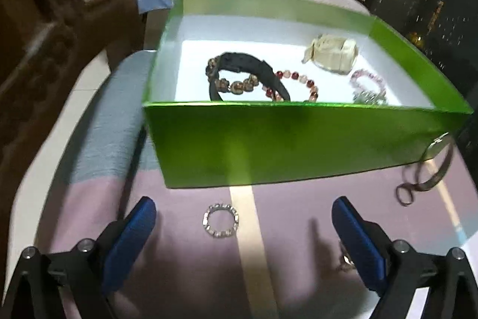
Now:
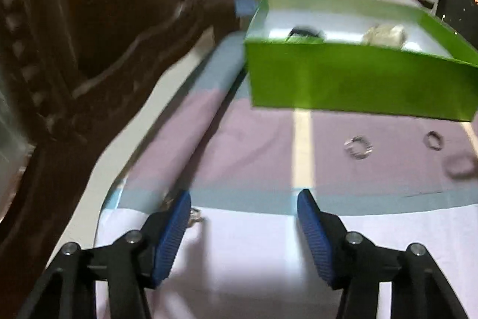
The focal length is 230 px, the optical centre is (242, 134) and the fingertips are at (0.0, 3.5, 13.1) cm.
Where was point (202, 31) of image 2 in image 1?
[83, 67]
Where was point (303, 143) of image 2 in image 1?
[249, 247]
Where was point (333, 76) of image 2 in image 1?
[280, 139]
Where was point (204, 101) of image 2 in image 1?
[95, 203]
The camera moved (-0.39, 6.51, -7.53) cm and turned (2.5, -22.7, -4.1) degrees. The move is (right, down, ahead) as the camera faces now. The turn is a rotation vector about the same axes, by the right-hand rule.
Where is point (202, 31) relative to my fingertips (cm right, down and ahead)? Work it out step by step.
In image 1: (83, 67)
Lens distortion: large, but it mostly cancels out here
Without the rotation = (83, 67) rotated by (-2.5, 22.7, 4.1) degrees = (198, 81)
Parallax in y = 81 - 31 = 50 px
Pixels from centre = 81 - 134 = -53 px
Depth = (focal length × move down - pixels from centre × move ahead) / parallax = (230 × 6.51 - (-53) × (-7.53)) / 50 = (1497.3 - 399.09) / 50 = 1098.21 / 50 = 22.0 cm
Right of the camera ≈ -4.2 cm
Down from the camera ≈ -10.6 cm
From the fingertips = (right, down, depth) - fingertips = (-4.2, -10.6, 22.0) - (0.0, 3.5, 13.1) = (-4.2, -14.1, 8.9) cm
Between the fingers? no
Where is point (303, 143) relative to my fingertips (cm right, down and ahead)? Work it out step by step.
In image 1: (249, 247)
Lens distortion: large, but it mostly cancels out here
Without the rotation = (249, 247) rotated by (-2.5, 22.7, 4.1) degrees = (338, 275)
Parallax in y = 275 - 143 = 132 px
Pixels from centre = 275 - 134 = 141 px
Depth = (focal length × move down - pixels from centre × move ahead) / parallax = (230 × 6.51 - 141 × (-7.53)) / 132 = (1497.3 - (-1061.73)) / 132 = 2559.03 / 132 = 19.4 cm
Right of the camera = (x - centre x) × depth / focal length = (303 - 242) × 19.4 / 230 = 5.1 cm
Down from the camera = (y - centre y) × depth / focal length = (143 - 134) × 19.4 / 230 = 0.8 cm
From the fingertips = (right, down, depth) - fingertips = (5.1, 0.8, 19.4) - (0.0, 3.5, 13.1) = (5.1, -2.7, 6.3) cm
Between the fingers? no
